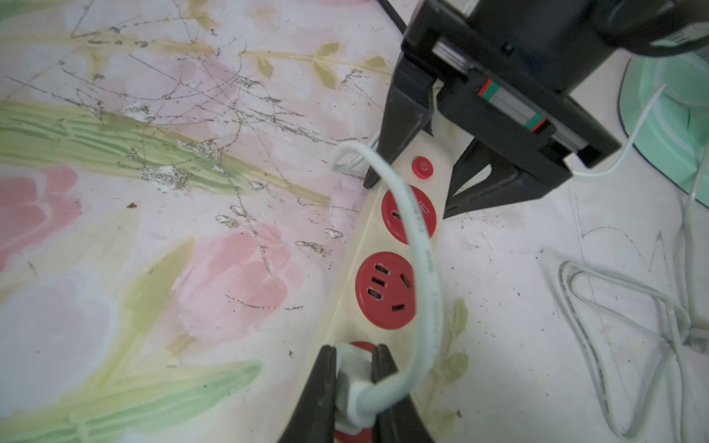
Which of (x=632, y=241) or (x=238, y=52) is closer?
(x=238, y=52)

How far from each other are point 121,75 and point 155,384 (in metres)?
0.196

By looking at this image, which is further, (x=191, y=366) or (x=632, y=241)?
(x=632, y=241)

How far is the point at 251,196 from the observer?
0.174 m

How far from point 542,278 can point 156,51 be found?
34.9 cm

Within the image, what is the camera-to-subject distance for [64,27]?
0.598 ft

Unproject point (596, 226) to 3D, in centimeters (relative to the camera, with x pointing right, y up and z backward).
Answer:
(22.9, -0.8, -23.1)

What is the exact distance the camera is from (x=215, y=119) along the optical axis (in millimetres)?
185

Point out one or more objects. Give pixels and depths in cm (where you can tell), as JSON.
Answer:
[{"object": "long cream-beige power strip", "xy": [383, 292], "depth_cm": 11.7}, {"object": "white cord", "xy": [429, 275]}, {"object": "white plug", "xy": [351, 392], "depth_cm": 7.0}, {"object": "pink floral table cover", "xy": [192, 115], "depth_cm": 18.3}]

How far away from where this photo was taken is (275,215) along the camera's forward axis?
173 mm

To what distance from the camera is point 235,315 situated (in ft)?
0.495

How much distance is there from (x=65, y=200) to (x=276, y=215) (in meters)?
0.124

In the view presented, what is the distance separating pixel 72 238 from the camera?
0.145m

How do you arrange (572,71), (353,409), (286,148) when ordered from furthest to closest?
(286,148) > (572,71) > (353,409)

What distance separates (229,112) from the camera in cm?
18.9

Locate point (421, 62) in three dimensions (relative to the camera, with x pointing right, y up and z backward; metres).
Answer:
(0.033, 0.068, -0.117)

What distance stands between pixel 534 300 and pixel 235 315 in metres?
0.220

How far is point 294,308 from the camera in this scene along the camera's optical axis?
15.9cm
